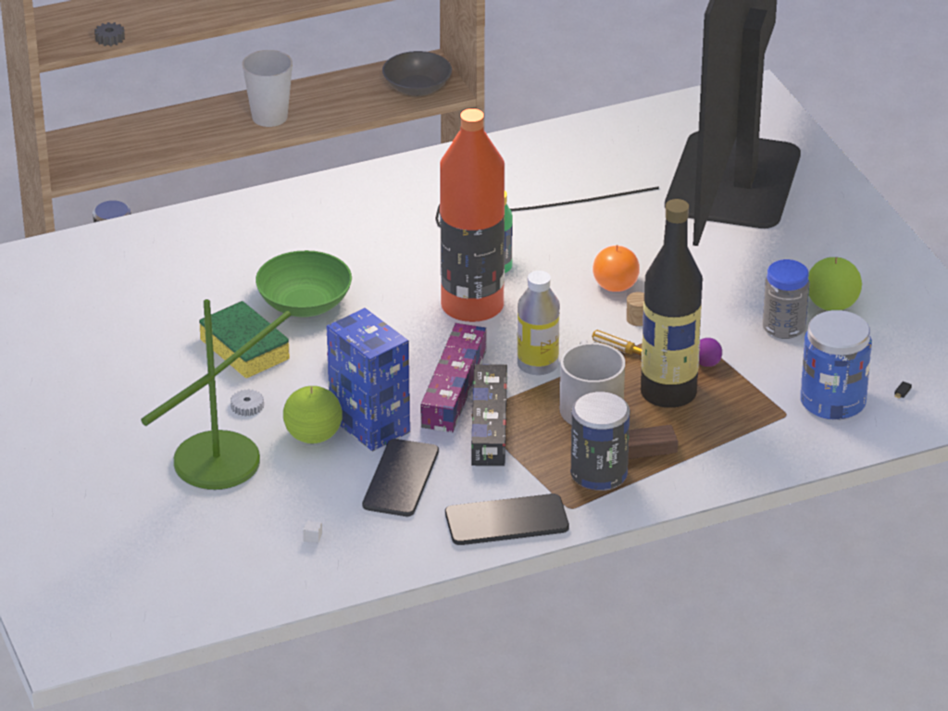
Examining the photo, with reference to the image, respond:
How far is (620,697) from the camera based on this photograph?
481.9 centimetres

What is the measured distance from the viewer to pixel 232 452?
4.180 metres

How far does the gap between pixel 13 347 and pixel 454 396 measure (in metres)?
0.624

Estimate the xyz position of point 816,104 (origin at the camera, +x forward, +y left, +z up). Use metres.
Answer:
(6.107, -0.650, 0.478)

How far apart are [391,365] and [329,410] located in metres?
0.107

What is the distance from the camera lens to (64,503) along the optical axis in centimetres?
412.1

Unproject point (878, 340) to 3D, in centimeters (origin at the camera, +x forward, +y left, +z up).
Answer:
(439.3, -55.2, 2.1)

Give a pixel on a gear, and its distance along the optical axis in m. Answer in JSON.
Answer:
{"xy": [247, 402], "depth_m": 4.267}

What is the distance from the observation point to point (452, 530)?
406.3cm

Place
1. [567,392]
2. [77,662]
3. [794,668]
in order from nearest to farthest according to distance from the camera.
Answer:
[77,662] < [567,392] < [794,668]

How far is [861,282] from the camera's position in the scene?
4.424 meters

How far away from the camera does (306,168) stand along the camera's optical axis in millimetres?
5935

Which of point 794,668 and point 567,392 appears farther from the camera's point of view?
point 794,668

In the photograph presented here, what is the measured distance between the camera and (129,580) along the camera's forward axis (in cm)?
400.3

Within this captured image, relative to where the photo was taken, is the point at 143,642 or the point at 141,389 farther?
the point at 141,389

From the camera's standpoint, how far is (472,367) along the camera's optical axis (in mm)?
4296

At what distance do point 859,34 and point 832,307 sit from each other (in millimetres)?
1988

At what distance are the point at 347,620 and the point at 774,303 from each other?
2.592ft

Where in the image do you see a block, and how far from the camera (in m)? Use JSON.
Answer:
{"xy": [312, 531], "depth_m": 4.047}
